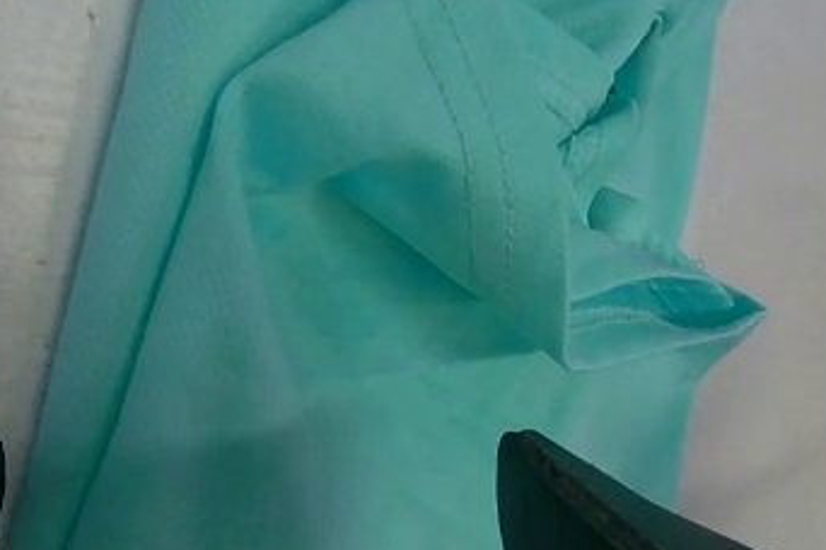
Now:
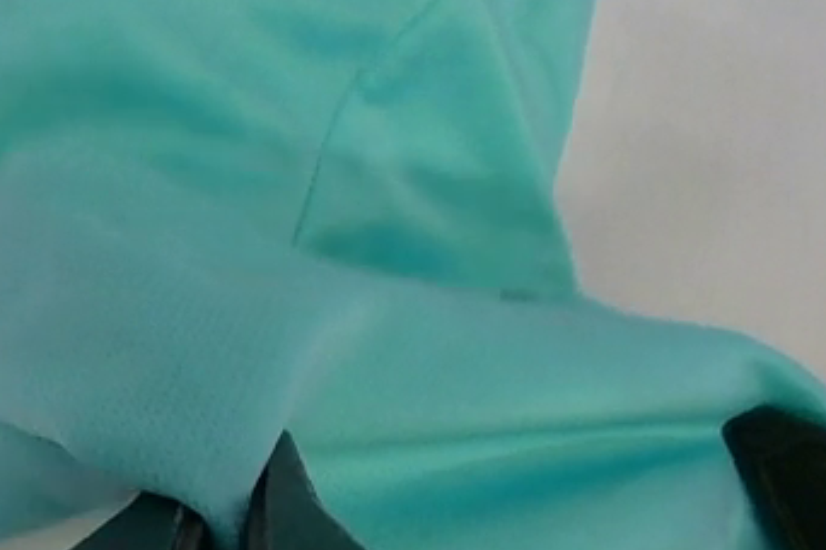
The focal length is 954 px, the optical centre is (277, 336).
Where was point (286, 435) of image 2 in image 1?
moved
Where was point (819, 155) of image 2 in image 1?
out of view
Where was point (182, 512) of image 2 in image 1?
on the gripper
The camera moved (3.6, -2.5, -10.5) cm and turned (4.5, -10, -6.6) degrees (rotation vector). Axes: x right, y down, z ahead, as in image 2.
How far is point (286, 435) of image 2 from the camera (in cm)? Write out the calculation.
In image 1: it moved, so can't triangulate
Depth ≈ 13.8 cm
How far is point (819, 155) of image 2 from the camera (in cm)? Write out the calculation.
In image 1: out of view, so can't triangulate
Depth ≈ 44.8 cm
